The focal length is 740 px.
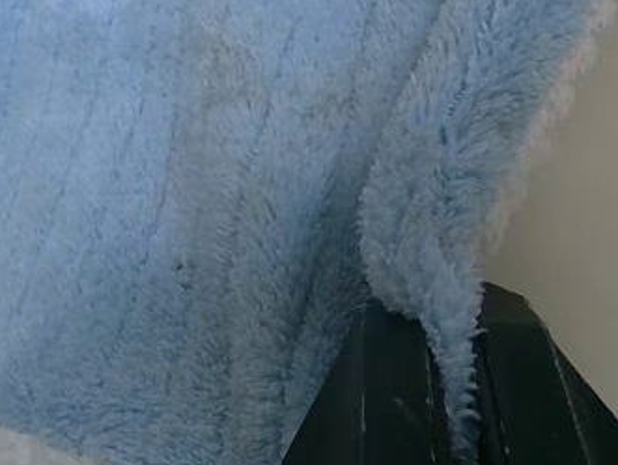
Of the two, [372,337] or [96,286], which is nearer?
[372,337]

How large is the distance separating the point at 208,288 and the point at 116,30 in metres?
0.07

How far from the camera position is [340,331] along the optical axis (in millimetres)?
90

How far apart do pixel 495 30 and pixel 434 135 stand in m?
0.01

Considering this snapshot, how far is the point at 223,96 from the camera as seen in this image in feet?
0.39

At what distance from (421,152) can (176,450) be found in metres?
0.05

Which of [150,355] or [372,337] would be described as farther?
[150,355]

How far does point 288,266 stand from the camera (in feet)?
0.32

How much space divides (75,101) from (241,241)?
0.189 ft

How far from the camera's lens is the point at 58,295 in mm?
119

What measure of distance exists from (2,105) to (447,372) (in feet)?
0.37

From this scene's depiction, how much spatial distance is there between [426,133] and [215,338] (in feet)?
0.13

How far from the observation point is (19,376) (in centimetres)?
11.4

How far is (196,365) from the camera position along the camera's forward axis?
9.9 cm

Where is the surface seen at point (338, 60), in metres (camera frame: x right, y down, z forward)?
(0.005, -0.025, 0.109)

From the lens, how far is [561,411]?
0.07 m

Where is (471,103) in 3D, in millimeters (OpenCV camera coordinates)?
(19, -15, 83)

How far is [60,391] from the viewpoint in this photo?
0.11 meters

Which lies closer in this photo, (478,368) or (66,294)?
(478,368)

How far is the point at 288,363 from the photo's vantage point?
92 mm

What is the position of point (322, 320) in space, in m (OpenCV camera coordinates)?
(0.002, 0.011, 0.092)
